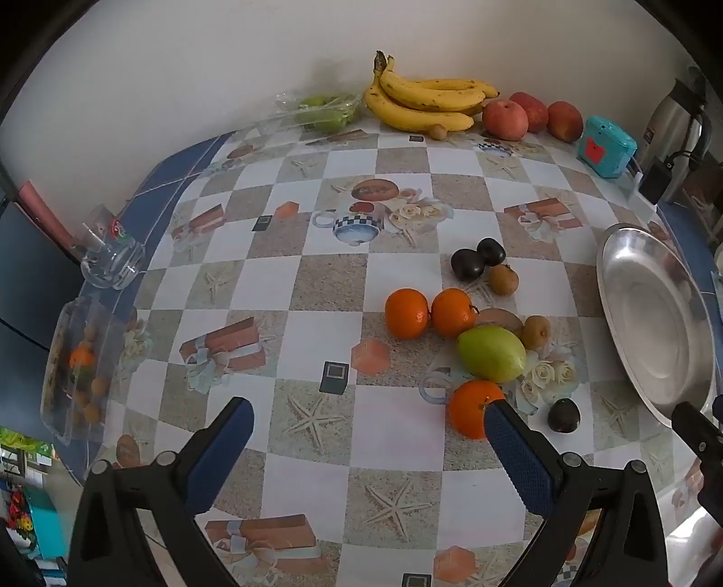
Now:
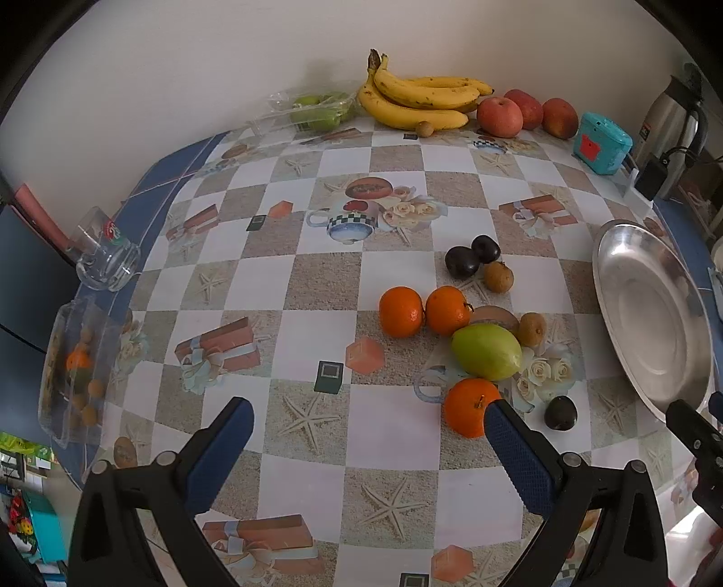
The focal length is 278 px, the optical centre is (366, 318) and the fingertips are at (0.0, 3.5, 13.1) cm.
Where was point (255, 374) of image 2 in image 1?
[261, 373]
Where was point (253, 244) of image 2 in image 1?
[259, 245]
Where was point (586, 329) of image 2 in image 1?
[589, 332]
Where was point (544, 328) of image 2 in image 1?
[549, 330]
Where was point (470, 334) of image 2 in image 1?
[475, 336]
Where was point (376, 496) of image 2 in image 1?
[379, 497]
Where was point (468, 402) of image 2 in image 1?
[472, 404]
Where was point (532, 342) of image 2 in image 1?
[536, 344]
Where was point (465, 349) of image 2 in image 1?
[470, 351]
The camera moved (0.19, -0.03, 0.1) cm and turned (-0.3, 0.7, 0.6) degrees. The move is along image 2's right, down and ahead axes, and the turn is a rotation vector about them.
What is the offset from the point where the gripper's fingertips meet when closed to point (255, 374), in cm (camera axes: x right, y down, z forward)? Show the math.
Same point in image 1: (261, 373)
Lens distortion: small
With the camera's turn undone = (261, 373) rotated by (0.3, -0.7, -0.6) degrees = (258, 373)
Shift in x = 258 - 255 = 3 px, too small to triangulate
Estimated depth ≈ 21.5 cm
Right of the camera ≈ -9.1 cm
Down from the camera ≈ 4.6 cm
Offset = (right, down, depth) - fingertips = (-9.1, 4.6, 21.5) - (0.0, 3.5, 13.1) = (-9.1, 1.1, 8.4) cm
If I closed now, would that point be between the fingertips? no
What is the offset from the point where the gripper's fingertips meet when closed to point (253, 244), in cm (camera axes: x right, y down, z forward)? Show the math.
Same point in image 1: (259, 245)
Lens distortion: small
With the camera's turn undone = (259, 245) rotated by (0.3, -0.7, -0.6) degrees = (254, 244)
Shift in x = 254 - 253 = 1 px, too small to triangulate
Estimated depth ≈ 27.7 cm
Right of the camera ≈ -12.3 cm
Down from the camera ≈ -8.0 cm
Offset = (right, down, depth) - fingertips = (-12.3, -8.0, 27.7) - (0.0, 3.5, 13.1) = (-12.3, -11.5, 14.6) cm
If I closed now, would that point be between the fingertips? no
